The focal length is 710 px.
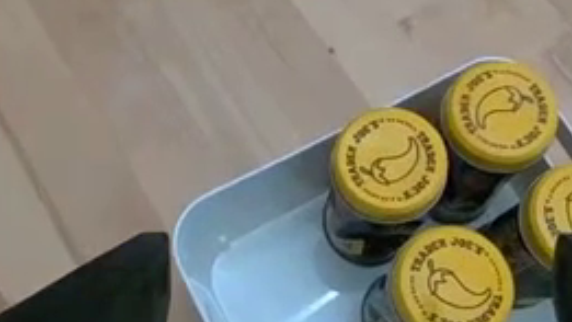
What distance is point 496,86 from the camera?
31.1 centimetres

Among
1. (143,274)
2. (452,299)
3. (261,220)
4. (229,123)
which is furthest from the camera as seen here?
(229,123)

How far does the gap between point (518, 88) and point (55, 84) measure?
27.1 centimetres

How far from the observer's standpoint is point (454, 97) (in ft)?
1.02

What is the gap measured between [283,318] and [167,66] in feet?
0.55

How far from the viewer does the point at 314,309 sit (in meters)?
0.39

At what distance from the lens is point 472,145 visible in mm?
303

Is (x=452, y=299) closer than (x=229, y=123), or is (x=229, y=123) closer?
(x=452, y=299)

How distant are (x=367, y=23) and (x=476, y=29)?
70mm

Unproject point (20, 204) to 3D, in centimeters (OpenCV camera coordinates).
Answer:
(-15.1, 2.5, 40.8)

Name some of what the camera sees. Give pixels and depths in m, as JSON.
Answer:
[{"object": "yellow lids", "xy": [452, 283], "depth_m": 0.282}]

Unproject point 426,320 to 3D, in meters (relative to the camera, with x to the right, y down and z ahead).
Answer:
(0.055, 0.062, 0.278)

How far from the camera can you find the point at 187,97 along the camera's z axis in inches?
16.95

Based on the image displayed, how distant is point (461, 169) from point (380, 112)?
0.05 meters

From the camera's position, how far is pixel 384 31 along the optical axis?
0.45 m

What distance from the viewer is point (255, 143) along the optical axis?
1.382ft

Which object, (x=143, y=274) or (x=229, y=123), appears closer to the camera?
(x=143, y=274)

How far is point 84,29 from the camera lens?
445 millimetres
